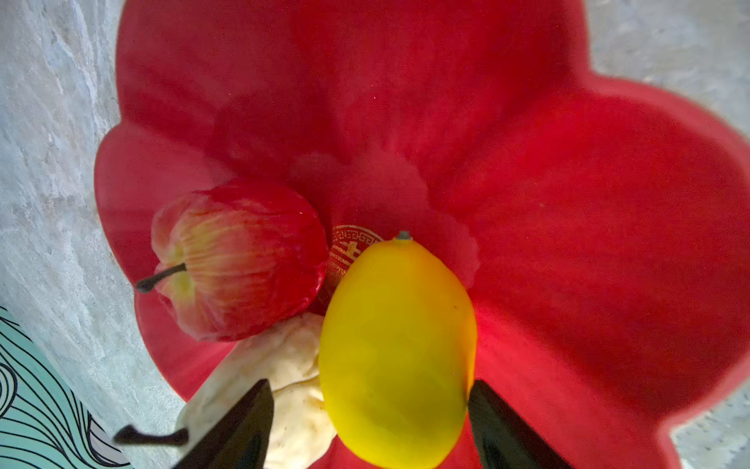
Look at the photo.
To get to the yellow fruit seen at (397, 353) in this view, which way must the bowl seen at (568, 203) slide, left or right?
Answer: left
If the robot picked up the bowl seen at (568, 203) and carried it over to the yellow fruit seen at (397, 353), would it move up or down in the image?
Answer: down
